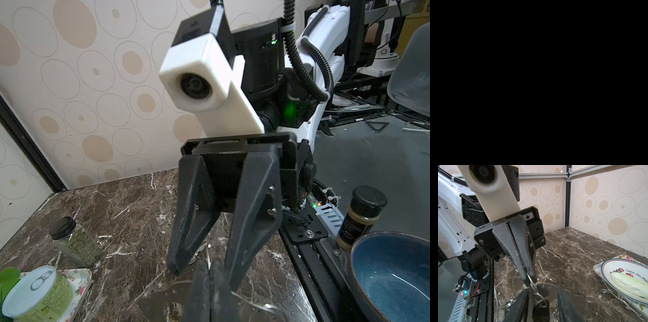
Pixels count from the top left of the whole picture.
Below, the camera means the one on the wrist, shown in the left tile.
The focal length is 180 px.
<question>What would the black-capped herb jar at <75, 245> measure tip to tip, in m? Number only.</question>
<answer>0.114</answer>
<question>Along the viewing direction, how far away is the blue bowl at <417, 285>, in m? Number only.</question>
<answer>0.258</answer>
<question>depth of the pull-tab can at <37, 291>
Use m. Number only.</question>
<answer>0.302</answer>
